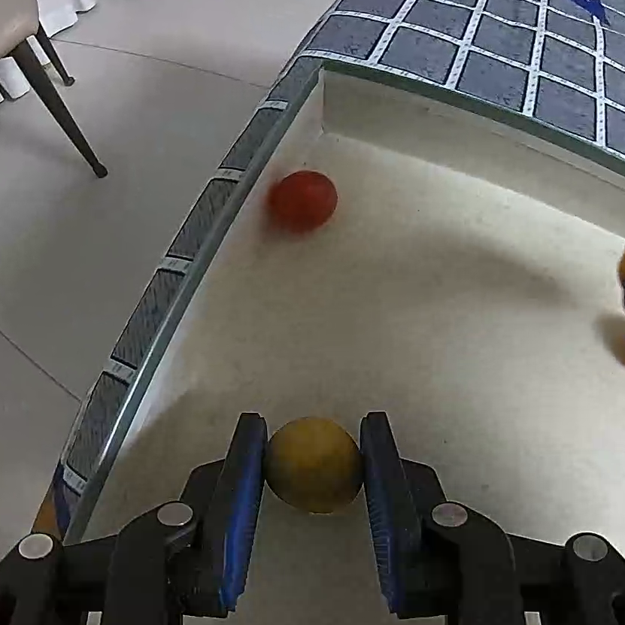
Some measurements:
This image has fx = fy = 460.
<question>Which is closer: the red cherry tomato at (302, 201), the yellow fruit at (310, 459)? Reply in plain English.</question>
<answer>The yellow fruit is closer to the camera.</answer>
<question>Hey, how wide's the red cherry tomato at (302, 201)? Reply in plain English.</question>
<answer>Probably around 23 millimetres.</answer>
